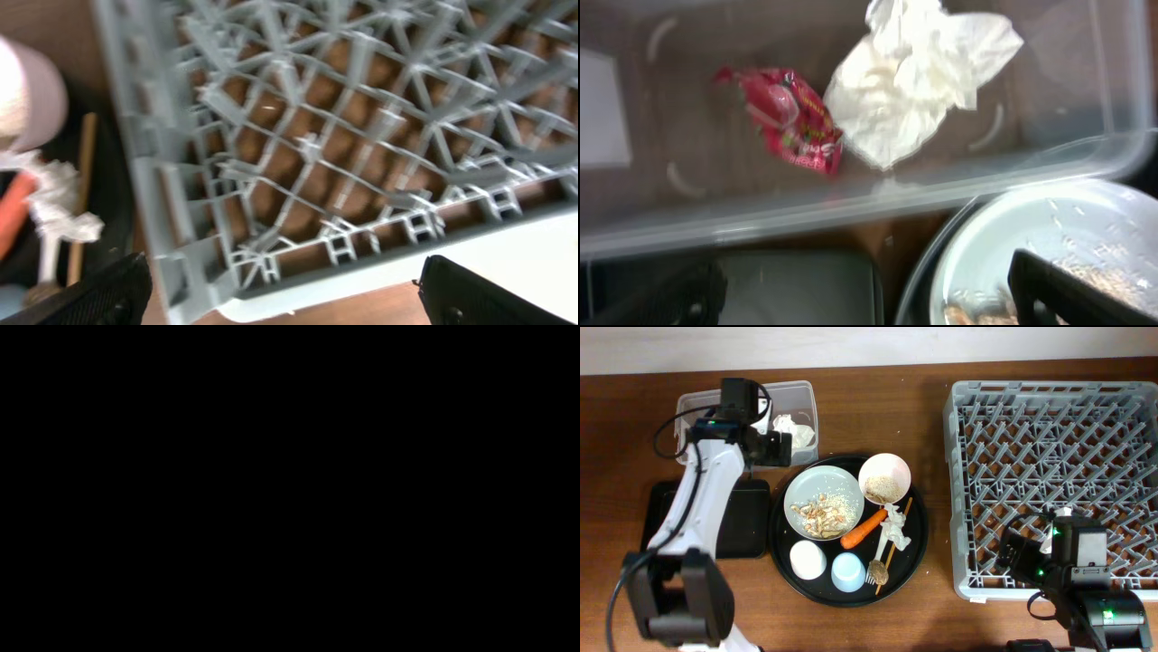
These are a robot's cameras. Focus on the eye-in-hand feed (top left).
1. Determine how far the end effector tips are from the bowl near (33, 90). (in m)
Close to 0.293 metres.
